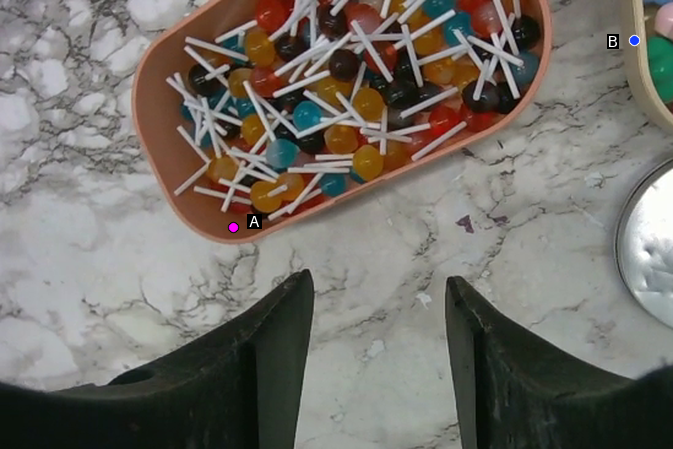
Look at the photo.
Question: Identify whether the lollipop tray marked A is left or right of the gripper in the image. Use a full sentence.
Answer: To bring the tool in line with the lollipop tray marked A, nudge it left.

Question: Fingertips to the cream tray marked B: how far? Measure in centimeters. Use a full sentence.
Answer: Measured at the fingertips, my distance to the cream tray marked B is 12.3 cm.

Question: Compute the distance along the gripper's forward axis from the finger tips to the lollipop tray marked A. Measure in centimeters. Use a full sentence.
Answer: Projected onto the approach axis, the distance from the fingertips to the lollipop tray marked A comes to 7.3 cm.

